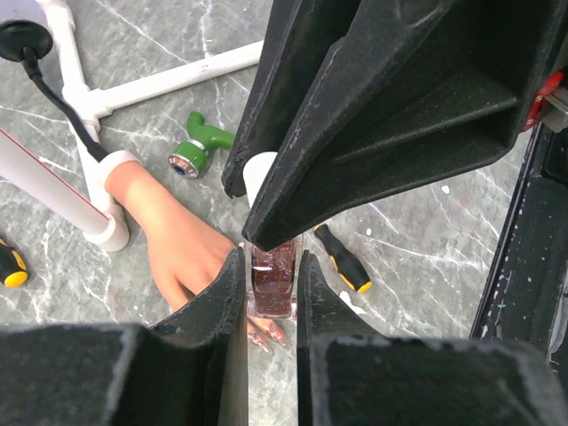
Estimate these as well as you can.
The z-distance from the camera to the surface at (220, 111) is 50.2 cm.
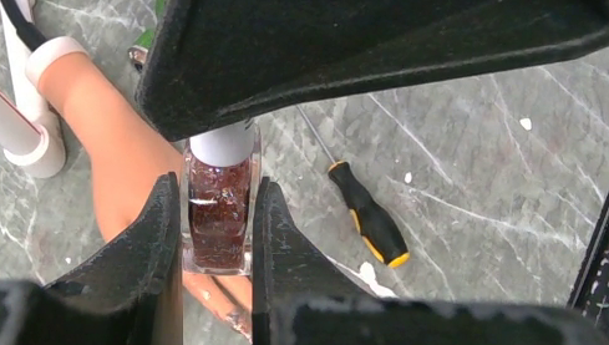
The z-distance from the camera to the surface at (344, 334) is 3.4 cm.
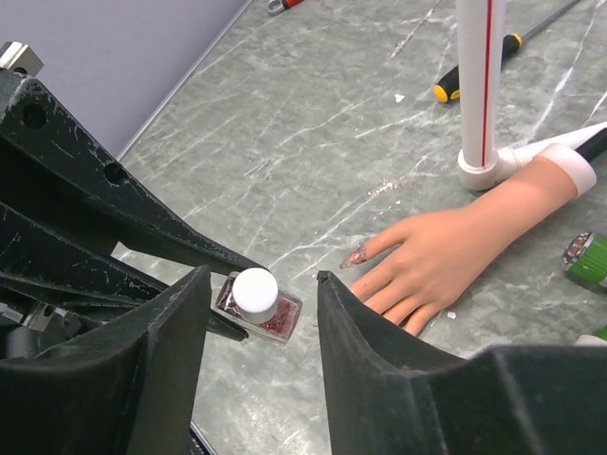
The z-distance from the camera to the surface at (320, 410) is 39.7 cm.
